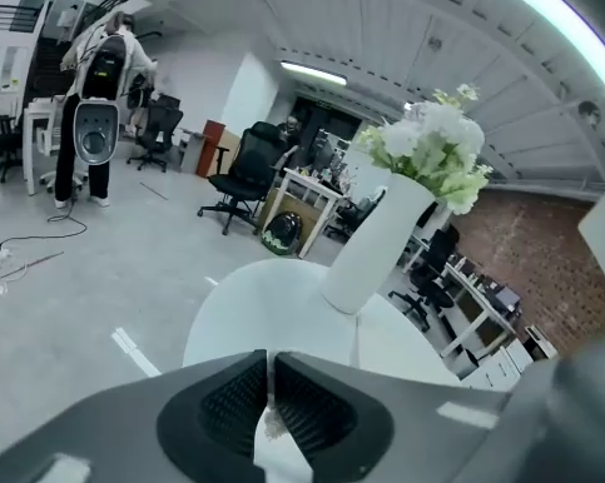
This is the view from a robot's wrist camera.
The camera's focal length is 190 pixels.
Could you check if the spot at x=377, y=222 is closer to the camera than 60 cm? yes
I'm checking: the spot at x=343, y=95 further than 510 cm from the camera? no
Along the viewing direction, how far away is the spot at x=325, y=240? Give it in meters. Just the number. 3.007
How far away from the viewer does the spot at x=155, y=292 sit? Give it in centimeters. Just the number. 85.6
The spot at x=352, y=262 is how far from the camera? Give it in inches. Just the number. 12.1
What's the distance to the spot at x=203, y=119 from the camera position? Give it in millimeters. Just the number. 2847
